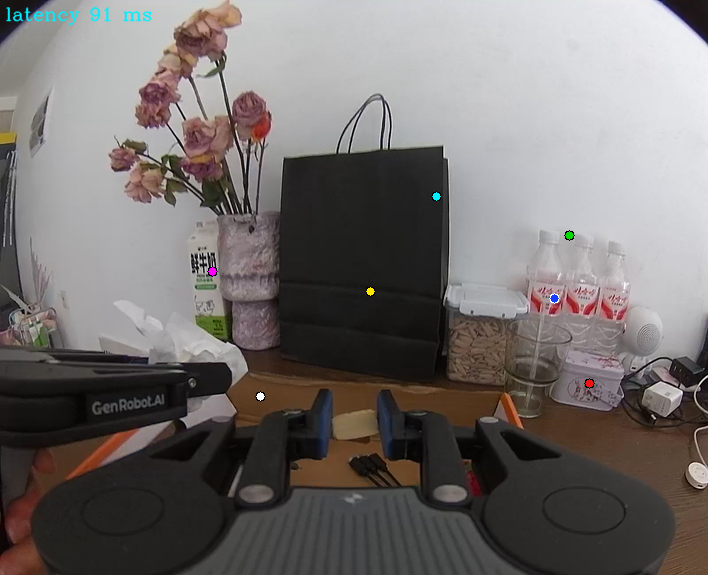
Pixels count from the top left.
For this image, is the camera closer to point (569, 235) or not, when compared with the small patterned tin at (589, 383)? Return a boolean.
false

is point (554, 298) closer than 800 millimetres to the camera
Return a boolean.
true

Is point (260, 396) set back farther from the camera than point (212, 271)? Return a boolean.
false

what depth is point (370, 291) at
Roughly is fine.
461 millimetres

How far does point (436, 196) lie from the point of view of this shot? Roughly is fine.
385 millimetres

